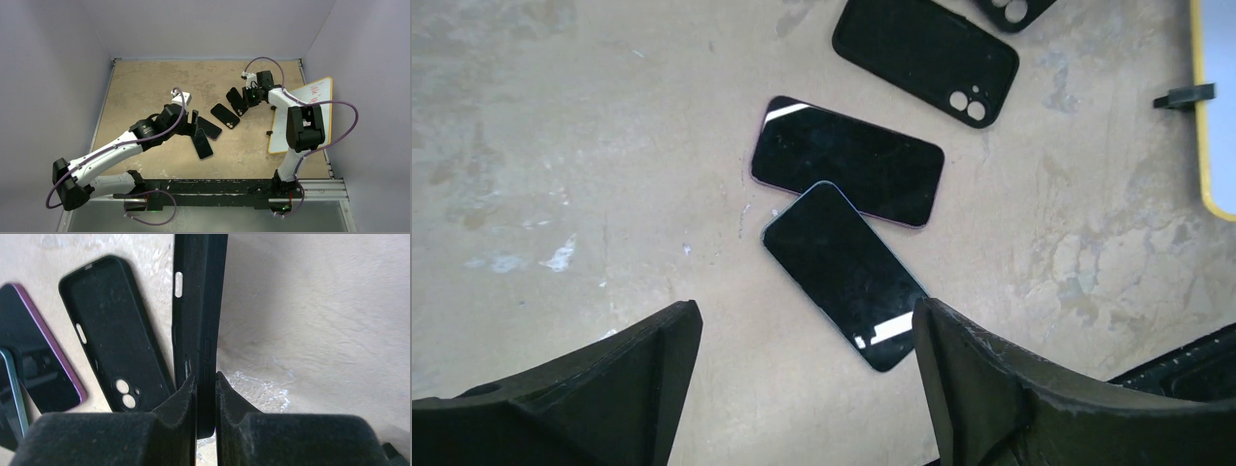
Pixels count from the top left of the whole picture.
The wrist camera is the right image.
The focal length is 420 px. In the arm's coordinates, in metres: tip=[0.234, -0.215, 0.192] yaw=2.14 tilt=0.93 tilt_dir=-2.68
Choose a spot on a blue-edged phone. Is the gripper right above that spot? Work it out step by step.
Blue-edged phone: pixel (845, 274)
Spot straight below the gripper: (785, 289)
Offset right in the image ~ 0.047 m
Offset up in the image ~ 0.012 m
Image right, in the arm's axes = (cos(yaw), sin(yaw)) = (cos(2.14), sin(2.14)) = (-0.539, 0.842)
Image up, in the arm's axes = (-sin(yaw), cos(yaw)) = (-0.842, -0.539)
Move = offset right * image right + offset up * image up = 0.047 * (-0.539, 0.842) + 0.012 * (-0.842, -0.539) = (-0.035, 0.033) m
Target = tip + move = (0.234, -0.215) + (-0.035, 0.033) = (0.199, -0.182) m
Length of the move = sqrt((-0.035)**2 + 0.033**2) = 0.048 m
Lined up (within 0.02 m)? 0.048 >= 0.02, so no
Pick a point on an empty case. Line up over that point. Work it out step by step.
Empty case: pixel (925, 58)
Spot straight below the gripper: (785, 289)
Offset right in the image ~ 0.111 m
Offset up in the image ~ 0.189 m
Image right, in the arm's axes = (cos(yaw), sin(yaw)) = (cos(2.14), sin(2.14)) = (-0.539, 0.842)
Image up, in the arm's axes = (-sin(yaw), cos(yaw)) = (-0.842, -0.539)
Move = offset right * image right + offset up * image up = 0.111 * (-0.539, 0.842) + 0.189 * (-0.842, -0.539) = (-0.219, -0.008) m
Target = tip + move = (0.234, -0.215) + (-0.219, -0.008) = (0.015, -0.223) m
Length of the move = sqrt((-0.219)**2 + (-0.008)**2) = 0.219 m
Already lined up (within 0.02 m)? 0.219 >= 0.02, so no
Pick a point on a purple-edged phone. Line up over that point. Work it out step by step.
Purple-edged phone: pixel (846, 159)
Spot straight below the gripper: (785, 289)
Offset right in the image ~ 0.047 m
Offset up in the image ~ 0.101 m
Image right, in the arm's axes = (cos(yaw), sin(yaw)) = (cos(2.14), sin(2.14)) = (-0.539, 0.842)
Image up, in the arm's axes = (-sin(yaw), cos(yaw)) = (-0.842, -0.539)
Move = offset right * image right + offset up * image up = 0.047 * (-0.539, 0.842) + 0.101 * (-0.842, -0.539) = (-0.110, -0.015) m
Target = tip + move = (0.234, -0.215) + (-0.110, -0.015) = (0.124, -0.230) m
Length of the move = sqrt((-0.110)**2 + (-0.015)**2) = 0.111 m
Already lined up (within 0.02 m)? 0.111 >= 0.02, so no
